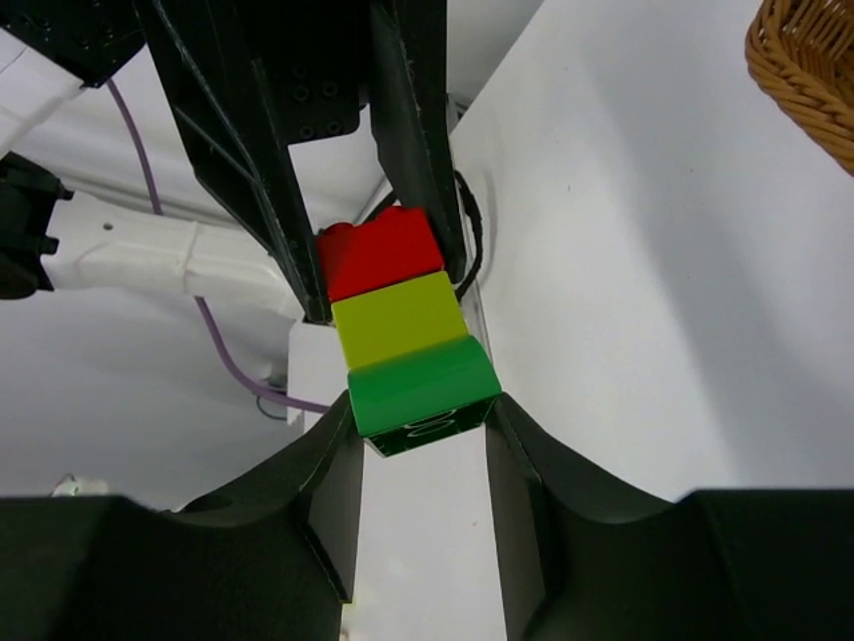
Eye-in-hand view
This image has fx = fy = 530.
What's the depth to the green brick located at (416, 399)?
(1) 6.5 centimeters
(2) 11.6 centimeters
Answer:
(2) 11.6 centimeters
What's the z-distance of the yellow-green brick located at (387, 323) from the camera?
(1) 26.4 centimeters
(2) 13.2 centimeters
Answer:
(2) 13.2 centimeters
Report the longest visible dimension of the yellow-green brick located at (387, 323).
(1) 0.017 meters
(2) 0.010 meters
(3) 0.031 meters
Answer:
(3) 0.031 meters
